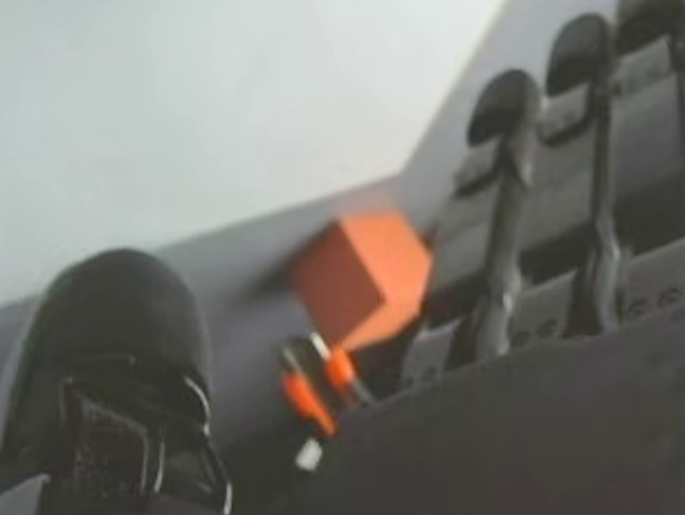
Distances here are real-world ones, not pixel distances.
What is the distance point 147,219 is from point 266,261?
0.370 feet

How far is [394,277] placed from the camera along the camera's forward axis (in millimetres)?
417

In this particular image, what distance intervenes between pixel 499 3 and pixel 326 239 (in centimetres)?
17.4

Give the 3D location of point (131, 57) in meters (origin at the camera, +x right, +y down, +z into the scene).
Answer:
(-0.061, -0.060, 0.235)

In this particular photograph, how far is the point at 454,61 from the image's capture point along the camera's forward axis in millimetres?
338

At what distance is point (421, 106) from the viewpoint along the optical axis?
1.185 ft

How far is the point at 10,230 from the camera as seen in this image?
0.29 m

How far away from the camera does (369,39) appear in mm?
285

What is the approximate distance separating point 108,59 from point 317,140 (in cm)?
11.9

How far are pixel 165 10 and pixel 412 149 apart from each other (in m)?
0.20

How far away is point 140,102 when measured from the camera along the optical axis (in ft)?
0.84

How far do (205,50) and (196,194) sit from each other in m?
0.09

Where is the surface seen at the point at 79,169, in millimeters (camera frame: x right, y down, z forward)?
(-87, -30, 274)

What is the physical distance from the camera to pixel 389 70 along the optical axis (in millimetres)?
316

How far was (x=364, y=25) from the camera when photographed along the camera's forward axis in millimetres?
278

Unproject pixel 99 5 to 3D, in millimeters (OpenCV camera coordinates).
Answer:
(-63, -67, 211)

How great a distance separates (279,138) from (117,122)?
7.6 cm

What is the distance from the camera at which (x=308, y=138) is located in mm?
331
